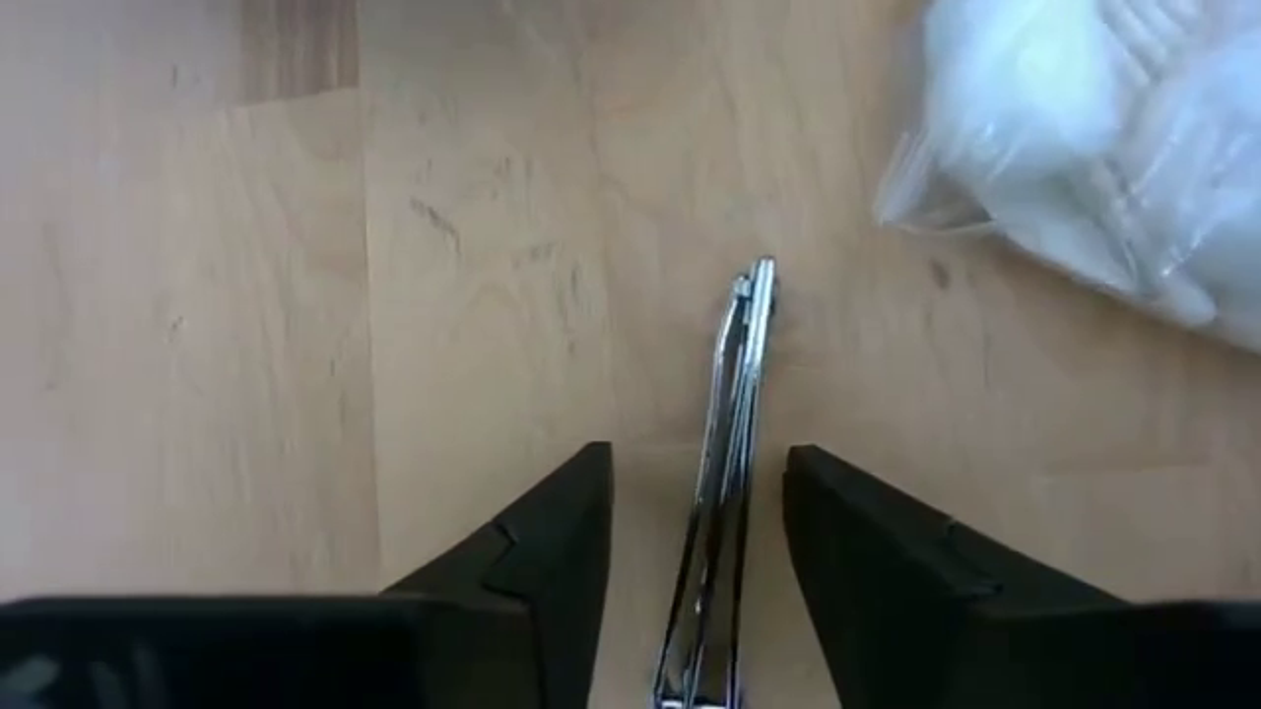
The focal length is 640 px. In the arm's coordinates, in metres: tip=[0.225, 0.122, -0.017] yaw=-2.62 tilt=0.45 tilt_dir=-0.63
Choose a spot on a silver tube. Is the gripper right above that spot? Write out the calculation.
Silver tube: at (724, 473)
Spot straight below the gripper: (695, 467)
Offset right in the image ≈ 0.005 m
Offset up in the image ≈ -0.001 m
Image right, in the arm's axes = (cos(yaw), sin(yaw)) = (cos(-2.62), sin(-2.62)) = (-0.867, -0.498)
Image up, in the arm's axes = (-sin(yaw), cos(yaw)) = (0.498, -0.867)
Move = offset right × image right + offset up × image up = 0.005 × (-0.867, -0.498) + (-0.001) × (0.498, -0.867) = (-0.005, -0.002) m
Goal = tip + move = (0.225, 0.122) + (-0.005, -0.002) = (0.220, 0.120) m
Length of the move = √((-0.005)² + (-0.002)²) = 0.005 m
Lined up (within 0.02 m)? 0.005 < 0.02, so yes
